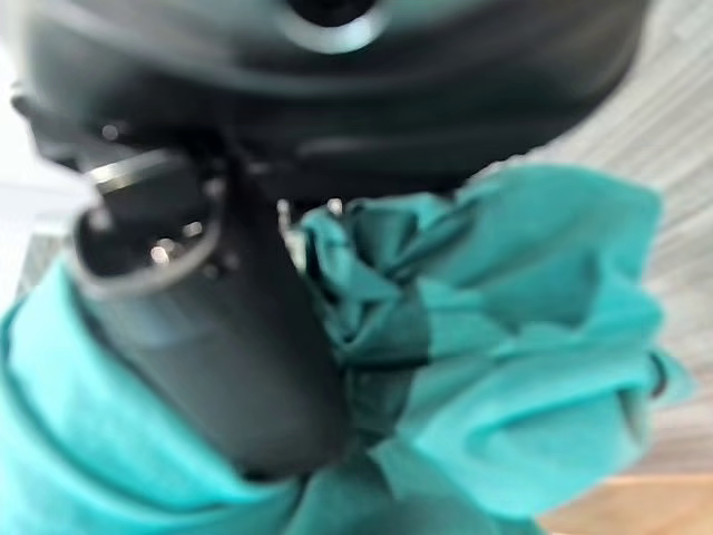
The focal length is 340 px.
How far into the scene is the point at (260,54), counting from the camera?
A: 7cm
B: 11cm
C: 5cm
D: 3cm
C
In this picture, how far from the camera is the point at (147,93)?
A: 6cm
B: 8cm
A
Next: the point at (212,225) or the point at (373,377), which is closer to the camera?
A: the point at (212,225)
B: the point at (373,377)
A
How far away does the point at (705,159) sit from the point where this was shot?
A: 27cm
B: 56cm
B
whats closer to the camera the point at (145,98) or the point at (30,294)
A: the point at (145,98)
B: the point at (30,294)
A
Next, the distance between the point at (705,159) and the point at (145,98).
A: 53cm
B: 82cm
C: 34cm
B
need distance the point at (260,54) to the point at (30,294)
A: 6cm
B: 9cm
B
